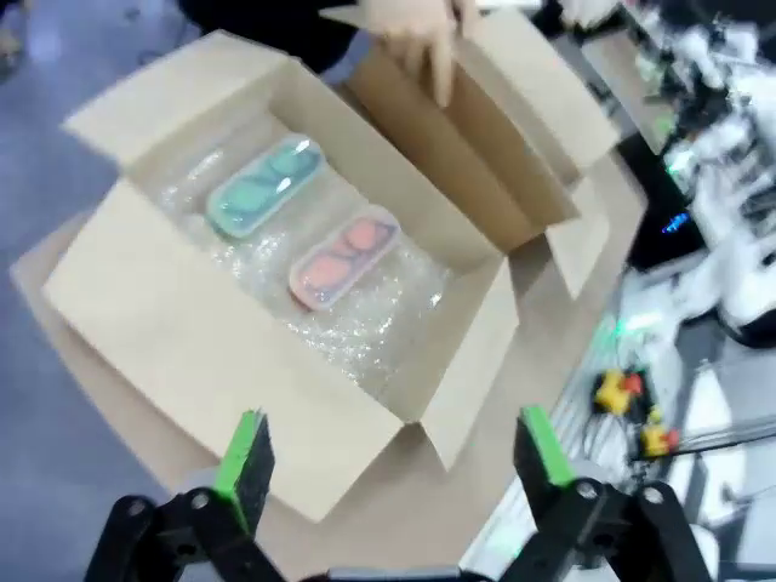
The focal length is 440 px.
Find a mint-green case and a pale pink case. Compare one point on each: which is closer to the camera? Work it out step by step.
Mint-green case: at (266, 186), depth ≈ 48.1 cm
Pale pink case: at (346, 256), depth ≈ 53.3 cm
Compare the depths: 48.1 < 53.3
Closer: mint-green case
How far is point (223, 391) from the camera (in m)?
0.358
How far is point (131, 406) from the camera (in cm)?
37.1
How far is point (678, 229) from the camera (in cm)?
226.9
